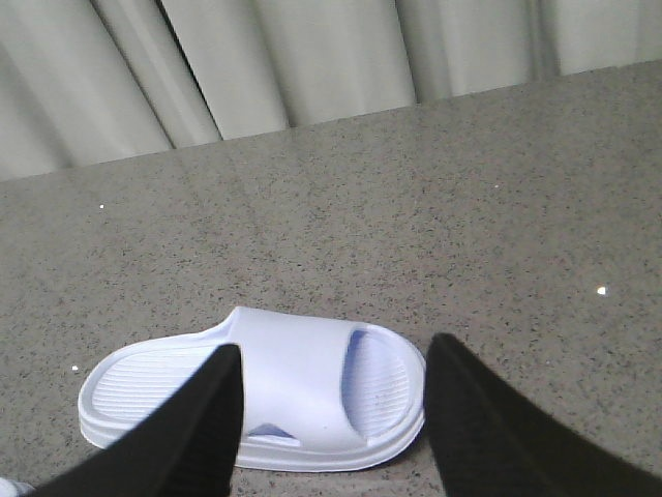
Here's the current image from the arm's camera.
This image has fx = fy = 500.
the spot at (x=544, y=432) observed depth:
7.4cm
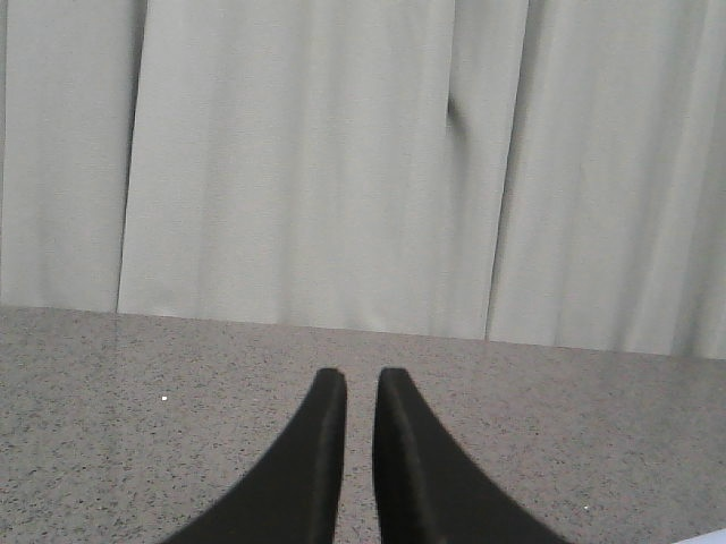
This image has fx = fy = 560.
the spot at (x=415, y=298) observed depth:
66.8cm
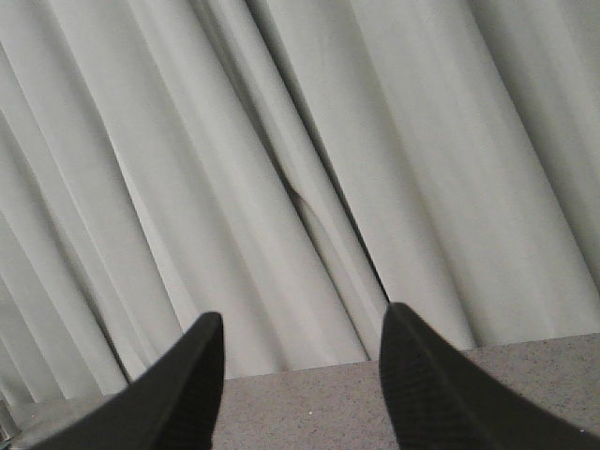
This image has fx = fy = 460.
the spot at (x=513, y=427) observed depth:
6.4cm
